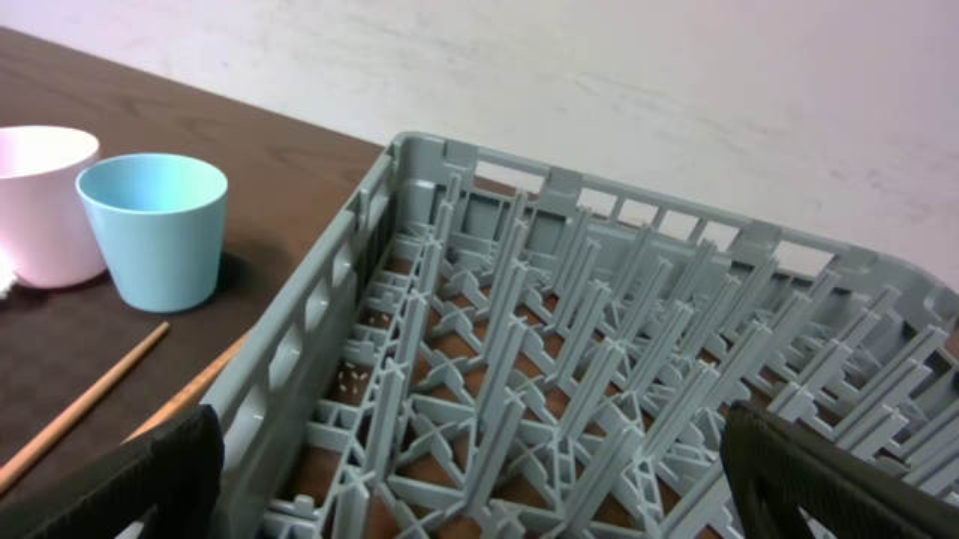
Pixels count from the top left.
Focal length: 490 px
Prompt: How far does the small pink cup @ x=51, y=255 lie from the point of view of this shot?
Response: 11.4 in.

Prompt: Sideways, where's the small pink cup @ x=51, y=255 compared to the fingertips?
Response: Left: 10.1 in.

